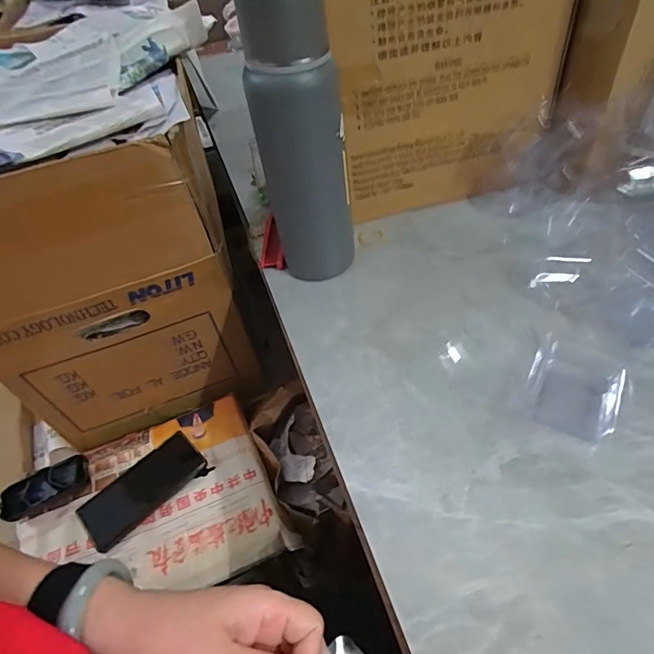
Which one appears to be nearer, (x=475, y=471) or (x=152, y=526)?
(x=475, y=471)

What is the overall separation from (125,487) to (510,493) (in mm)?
778

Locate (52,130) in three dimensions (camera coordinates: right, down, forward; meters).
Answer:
(-0.300, -0.216, 0.503)

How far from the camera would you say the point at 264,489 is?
2.073ft

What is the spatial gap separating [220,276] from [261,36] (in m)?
0.317

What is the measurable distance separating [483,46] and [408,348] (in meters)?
0.325

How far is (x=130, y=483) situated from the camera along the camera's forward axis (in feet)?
2.871

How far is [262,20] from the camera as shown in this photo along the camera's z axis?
33.5 cm

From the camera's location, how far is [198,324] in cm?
64.5

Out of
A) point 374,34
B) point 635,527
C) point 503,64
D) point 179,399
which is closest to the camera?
point 635,527

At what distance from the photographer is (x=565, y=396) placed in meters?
0.367

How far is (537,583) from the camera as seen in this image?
0.915 feet

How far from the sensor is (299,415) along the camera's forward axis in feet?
2.408

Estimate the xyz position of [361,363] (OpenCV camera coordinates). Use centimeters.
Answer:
(3.4, 3.4, 41.8)

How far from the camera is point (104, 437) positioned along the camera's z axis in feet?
2.413

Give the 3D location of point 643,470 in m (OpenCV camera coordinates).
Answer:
(0.234, 0.106, 0.317)

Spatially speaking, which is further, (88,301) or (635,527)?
(88,301)

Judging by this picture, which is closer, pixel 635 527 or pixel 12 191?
pixel 635 527

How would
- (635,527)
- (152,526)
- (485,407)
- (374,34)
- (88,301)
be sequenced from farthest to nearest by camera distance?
(152,526)
(88,301)
(374,34)
(485,407)
(635,527)

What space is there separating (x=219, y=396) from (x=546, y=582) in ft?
1.935

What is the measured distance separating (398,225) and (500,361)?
23.3 centimetres

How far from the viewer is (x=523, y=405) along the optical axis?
366 mm

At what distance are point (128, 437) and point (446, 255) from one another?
22.27 inches
